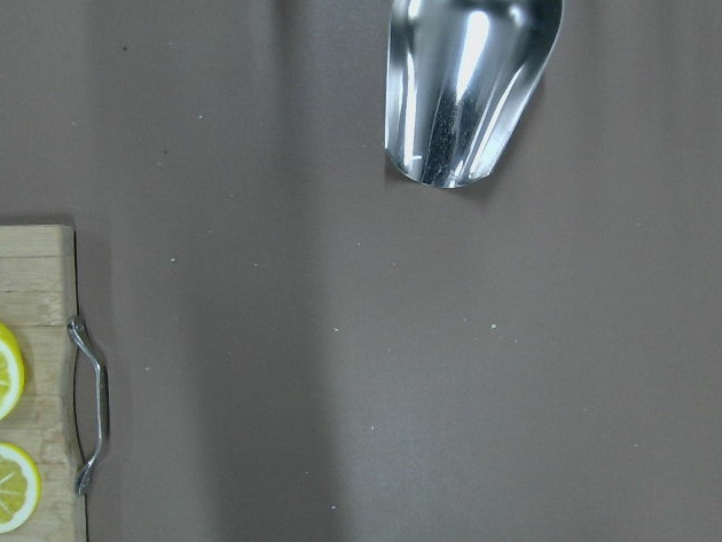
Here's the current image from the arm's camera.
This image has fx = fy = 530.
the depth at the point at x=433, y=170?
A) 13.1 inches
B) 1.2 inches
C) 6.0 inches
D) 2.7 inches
A) 13.1 inches

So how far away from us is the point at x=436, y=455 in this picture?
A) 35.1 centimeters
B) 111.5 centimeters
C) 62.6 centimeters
A) 35.1 centimeters

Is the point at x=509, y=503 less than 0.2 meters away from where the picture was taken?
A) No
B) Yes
A) No

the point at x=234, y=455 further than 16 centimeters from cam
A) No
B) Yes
B) Yes

